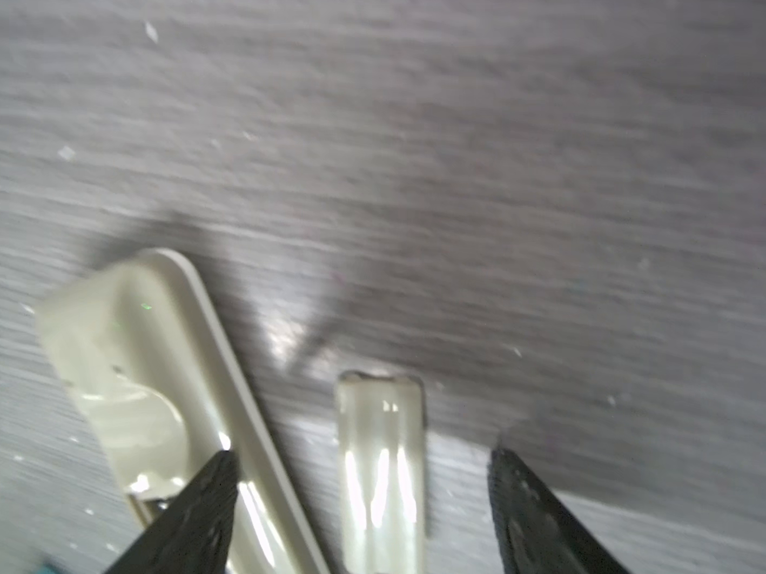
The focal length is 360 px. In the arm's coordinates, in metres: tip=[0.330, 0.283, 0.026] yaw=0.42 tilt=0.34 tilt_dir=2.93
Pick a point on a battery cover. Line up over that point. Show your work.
Battery cover: pixel (382, 467)
Going straight down, the gripper lands at: (369, 446)
Gap right in the picture ~ 0.004 m
Gap up in the picture ~ -0.006 m
Picture right, in the arm's axes = (cos(yaw), sin(yaw)) = (cos(0.42), sin(0.42)) = (0.913, 0.408)
Picture up, in the arm's axes = (-sin(yaw), cos(yaw)) = (-0.408, 0.913)
Move = gap right * picture right + gap up * picture up = 0.004 * (0.913, 0.408) + (-0.006) * (-0.408, 0.913) = (0.006, -0.004) m
New position = tip + move = (0.330, 0.283) + (0.006, -0.004) = (0.336, 0.279) m
Length of the move = sqrt(0.006**2 + (-0.004)**2) = 0.007 m
Lined up already (within 0.02 m)? 0.007 < 0.02, so yes
